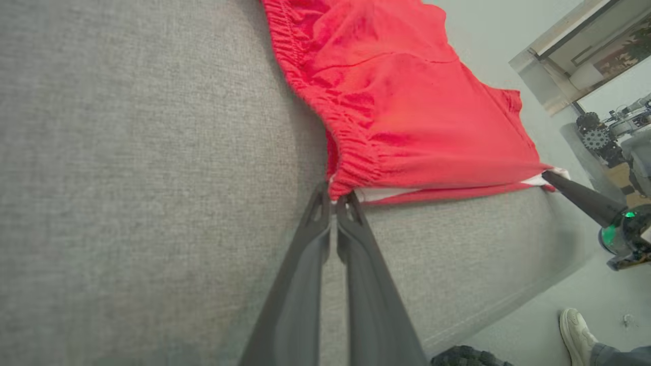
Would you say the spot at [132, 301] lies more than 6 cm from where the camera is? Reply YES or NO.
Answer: YES
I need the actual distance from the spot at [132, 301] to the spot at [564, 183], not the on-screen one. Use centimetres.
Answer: 35.3
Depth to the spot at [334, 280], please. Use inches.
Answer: 4.6
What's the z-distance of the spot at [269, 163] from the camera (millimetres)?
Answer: 121
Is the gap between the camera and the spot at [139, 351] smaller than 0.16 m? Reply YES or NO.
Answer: YES
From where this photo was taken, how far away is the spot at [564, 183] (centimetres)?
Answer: 24.4
